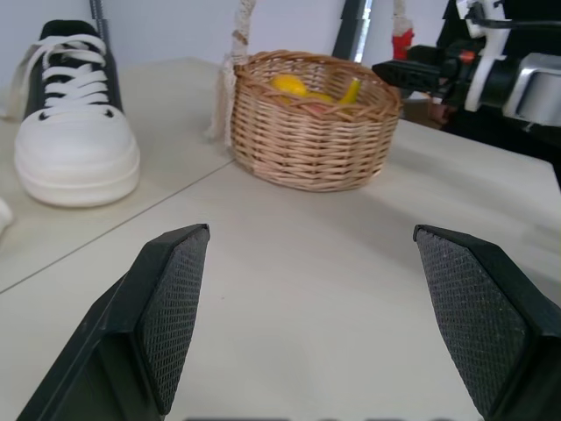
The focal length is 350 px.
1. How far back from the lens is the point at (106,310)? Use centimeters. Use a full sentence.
The image puts the point at (106,310) at a depth of 6.2 cm.
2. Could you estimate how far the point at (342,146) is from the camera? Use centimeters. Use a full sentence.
The z-distance from the camera to the point at (342,146) is 34.6 cm.
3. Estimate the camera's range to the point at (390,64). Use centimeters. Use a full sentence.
Judging by eye, the point at (390,64) is 35.9 cm from the camera.
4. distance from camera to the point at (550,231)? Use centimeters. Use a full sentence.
The estimated depth of the point at (550,231) from the camera is 38.1 cm.
